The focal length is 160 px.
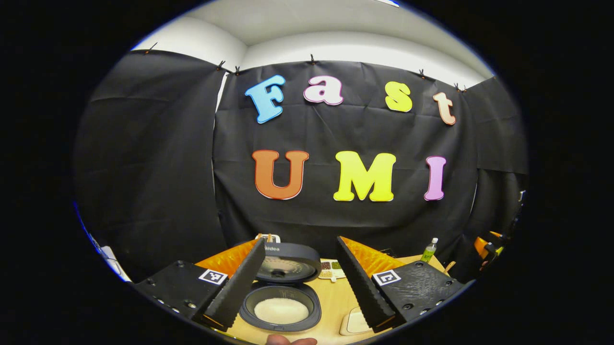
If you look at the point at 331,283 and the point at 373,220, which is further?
the point at 373,220

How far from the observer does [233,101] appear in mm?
803

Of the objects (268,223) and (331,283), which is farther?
(268,223)

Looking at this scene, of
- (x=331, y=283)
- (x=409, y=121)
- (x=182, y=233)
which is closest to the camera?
(x=331, y=283)

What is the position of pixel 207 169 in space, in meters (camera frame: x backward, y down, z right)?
(-0.759, -0.037, -0.572)

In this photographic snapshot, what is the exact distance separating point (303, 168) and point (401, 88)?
83.3 cm

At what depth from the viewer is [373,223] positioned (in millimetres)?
754

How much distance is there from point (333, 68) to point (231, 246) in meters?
1.468

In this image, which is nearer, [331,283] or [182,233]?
[331,283]

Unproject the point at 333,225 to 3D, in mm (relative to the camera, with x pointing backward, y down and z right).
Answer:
(-784, 309, 147)

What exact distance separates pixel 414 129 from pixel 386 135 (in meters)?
0.197

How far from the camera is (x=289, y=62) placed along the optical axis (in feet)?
2.413

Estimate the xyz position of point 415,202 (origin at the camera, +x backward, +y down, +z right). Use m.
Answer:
(-0.701, 0.176, 0.626)

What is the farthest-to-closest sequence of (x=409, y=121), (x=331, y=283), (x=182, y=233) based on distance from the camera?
1. (x=409, y=121)
2. (x=182, y=233)
3. (x=331, y=283)

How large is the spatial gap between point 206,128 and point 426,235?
1592mm

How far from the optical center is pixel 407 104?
0.671 m

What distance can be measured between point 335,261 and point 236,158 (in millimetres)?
834

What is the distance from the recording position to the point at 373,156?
75.3cm

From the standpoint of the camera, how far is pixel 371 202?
77.0 centimetres

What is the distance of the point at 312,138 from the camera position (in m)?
0.794

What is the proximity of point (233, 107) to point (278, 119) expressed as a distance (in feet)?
1.111

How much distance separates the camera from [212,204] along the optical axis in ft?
2.578

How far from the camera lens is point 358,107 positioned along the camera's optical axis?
73.3cm
